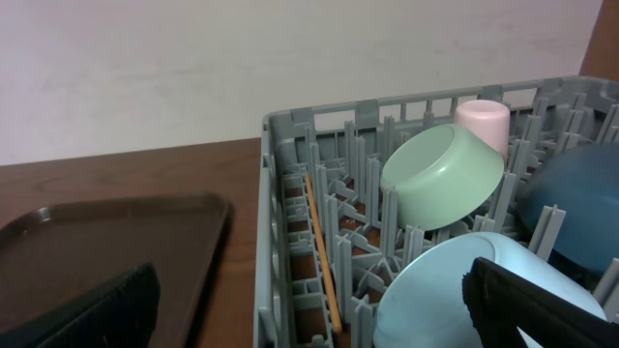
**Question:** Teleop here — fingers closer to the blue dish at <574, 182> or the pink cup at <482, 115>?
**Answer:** blue dish

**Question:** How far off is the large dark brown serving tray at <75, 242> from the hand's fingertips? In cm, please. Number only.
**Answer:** 43.9

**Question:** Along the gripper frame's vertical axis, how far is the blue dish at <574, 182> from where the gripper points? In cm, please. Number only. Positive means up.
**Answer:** -3.8

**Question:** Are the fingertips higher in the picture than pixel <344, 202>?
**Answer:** no

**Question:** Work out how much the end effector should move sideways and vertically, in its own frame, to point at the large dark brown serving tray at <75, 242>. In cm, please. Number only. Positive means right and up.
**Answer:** (-30.5, -18.1)

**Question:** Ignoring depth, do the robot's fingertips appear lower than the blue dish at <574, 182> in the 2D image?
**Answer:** yes

